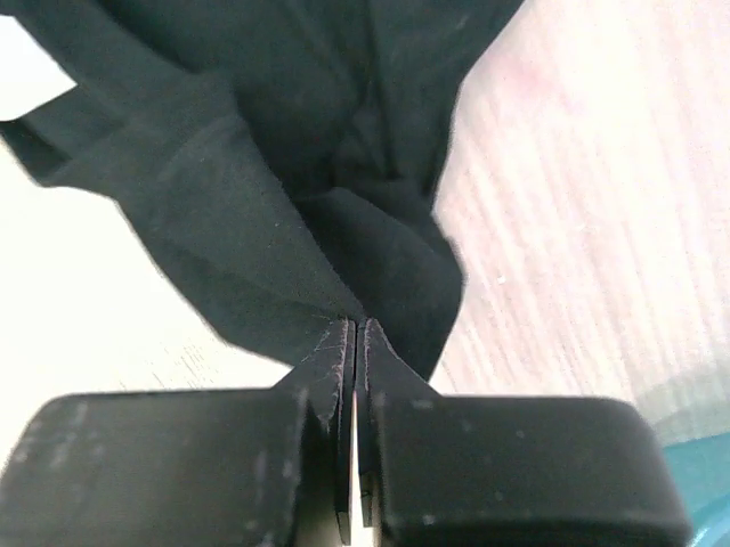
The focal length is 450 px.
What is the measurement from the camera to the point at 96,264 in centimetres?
24.8

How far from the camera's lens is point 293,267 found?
20.4cm

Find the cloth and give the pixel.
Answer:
[298,205]

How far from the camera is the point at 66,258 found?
0.244m

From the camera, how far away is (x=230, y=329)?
0.245 m

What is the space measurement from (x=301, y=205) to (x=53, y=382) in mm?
180

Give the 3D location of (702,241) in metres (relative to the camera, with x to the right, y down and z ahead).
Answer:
(0.237, -0.023, 0.313)

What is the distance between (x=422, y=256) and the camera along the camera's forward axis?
253 mm

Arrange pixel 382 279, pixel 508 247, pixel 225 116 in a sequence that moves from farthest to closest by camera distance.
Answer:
pixel 508 247, pixel 382 279, pixel 225 116

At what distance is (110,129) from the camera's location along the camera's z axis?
0.218 m

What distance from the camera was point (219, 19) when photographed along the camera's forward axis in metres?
0.223

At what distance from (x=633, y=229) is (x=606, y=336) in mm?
78

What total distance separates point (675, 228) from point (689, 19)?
0.130 m

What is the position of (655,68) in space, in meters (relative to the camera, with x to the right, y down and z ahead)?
(0.180, -0.128, 0.276)

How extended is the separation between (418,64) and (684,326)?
0.273 meters

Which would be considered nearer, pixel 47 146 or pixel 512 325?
pixel 47 146

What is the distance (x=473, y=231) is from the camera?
28.2cm

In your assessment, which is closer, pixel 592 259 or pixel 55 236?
pixel 55 236
